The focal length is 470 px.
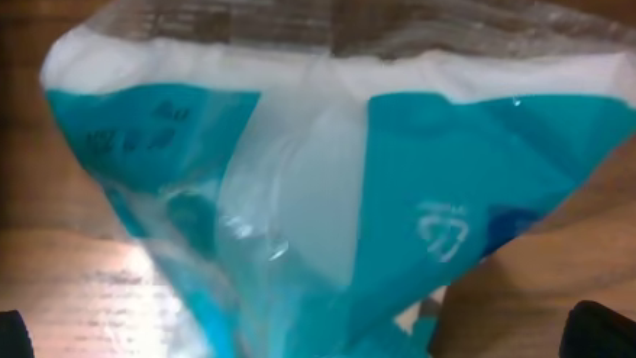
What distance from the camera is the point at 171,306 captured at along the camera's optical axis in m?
0.14

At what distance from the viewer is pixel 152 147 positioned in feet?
0.25

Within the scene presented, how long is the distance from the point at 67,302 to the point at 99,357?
0.070 ft

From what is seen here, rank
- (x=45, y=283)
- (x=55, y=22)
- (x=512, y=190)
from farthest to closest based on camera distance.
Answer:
(x=45, y=283) > (x=55, y=22) > (x=512, y=190)

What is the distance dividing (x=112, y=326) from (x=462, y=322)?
10.9 cm

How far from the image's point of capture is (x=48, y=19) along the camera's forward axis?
125mm

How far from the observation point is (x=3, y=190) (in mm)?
139

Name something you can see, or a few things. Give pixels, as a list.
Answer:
- teal pouch (326,206)

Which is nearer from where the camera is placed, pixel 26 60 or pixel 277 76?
pixel 277 76

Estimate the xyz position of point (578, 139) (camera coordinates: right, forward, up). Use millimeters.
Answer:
(39, 71, 6)

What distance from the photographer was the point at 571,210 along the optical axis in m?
0.13

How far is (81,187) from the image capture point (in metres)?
0.14

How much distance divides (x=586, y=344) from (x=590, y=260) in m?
0.05

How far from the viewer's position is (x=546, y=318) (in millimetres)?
136

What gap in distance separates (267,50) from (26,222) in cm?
10.6

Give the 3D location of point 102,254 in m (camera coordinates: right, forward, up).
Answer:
(-0.066, 0.142, -0.023)

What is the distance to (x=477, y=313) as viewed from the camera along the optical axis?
0.14 metres

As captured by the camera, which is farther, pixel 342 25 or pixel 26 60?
pixel 26 60
